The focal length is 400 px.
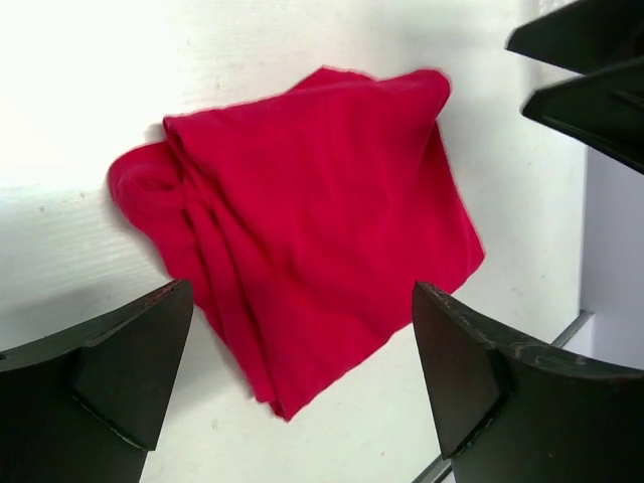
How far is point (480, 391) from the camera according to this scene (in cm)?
8.7

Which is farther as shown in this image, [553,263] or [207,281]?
[553,263]

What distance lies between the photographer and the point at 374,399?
36.5 centimetres

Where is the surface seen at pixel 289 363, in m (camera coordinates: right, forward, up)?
(-0.017, 0.271, -0.081)

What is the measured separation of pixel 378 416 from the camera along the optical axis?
0.372 m

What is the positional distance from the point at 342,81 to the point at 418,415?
33.6 centimetres

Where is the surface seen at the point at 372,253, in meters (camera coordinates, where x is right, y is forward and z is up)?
(0.041, 0.280, -0.005)

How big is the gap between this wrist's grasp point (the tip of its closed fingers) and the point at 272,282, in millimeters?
107

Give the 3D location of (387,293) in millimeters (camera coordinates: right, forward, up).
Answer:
(54, 292, -35)

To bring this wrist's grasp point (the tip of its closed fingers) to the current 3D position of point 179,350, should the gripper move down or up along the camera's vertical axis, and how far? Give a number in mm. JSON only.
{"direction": "down", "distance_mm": 20}

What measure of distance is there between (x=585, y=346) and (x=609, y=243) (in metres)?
0.199

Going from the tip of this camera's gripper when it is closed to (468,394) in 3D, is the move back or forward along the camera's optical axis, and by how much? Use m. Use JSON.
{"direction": "back", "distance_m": 0.055}

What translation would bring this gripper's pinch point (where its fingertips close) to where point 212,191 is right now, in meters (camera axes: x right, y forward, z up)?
(-0.051, 0.068, 0.046)

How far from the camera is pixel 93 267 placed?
0.669 feet

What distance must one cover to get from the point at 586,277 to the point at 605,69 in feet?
2.189

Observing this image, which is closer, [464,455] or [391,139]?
[464,455]

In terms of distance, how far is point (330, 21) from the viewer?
27.5cm

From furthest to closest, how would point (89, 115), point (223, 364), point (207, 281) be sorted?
point (223, 364)
point (207, 281)
point (89, 115)

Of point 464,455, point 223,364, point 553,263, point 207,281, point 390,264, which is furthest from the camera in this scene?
point 553,263

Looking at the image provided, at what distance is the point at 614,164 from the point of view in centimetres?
62.0

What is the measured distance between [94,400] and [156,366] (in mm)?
33

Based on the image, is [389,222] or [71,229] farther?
[389,222]

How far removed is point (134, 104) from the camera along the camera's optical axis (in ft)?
0.674

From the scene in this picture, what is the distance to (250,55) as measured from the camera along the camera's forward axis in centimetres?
24.2

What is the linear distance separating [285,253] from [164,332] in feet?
0.414

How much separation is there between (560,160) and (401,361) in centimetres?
38.8

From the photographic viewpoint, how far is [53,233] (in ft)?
0.627
